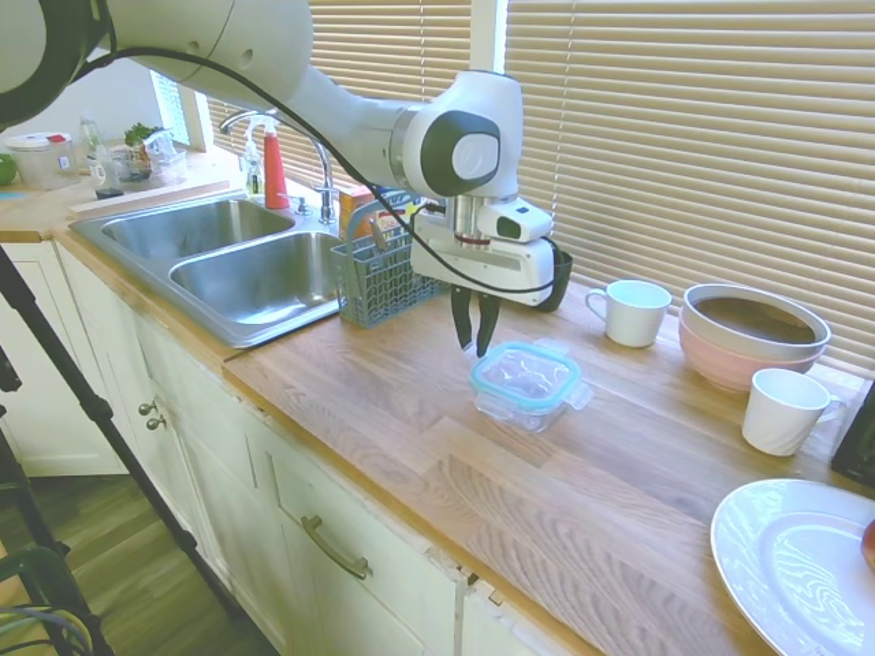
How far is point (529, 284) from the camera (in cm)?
63.2
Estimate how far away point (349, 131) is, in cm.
57.6
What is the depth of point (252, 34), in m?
0.35
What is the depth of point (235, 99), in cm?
39.0
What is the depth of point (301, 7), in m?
0.37
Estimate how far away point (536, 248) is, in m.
0.61
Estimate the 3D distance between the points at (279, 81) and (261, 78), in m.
0.01
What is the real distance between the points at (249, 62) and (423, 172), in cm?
20.5
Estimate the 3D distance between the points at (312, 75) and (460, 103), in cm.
14.7
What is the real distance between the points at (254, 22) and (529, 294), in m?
0.40
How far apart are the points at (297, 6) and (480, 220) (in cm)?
30.7
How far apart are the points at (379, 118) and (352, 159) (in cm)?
5.6
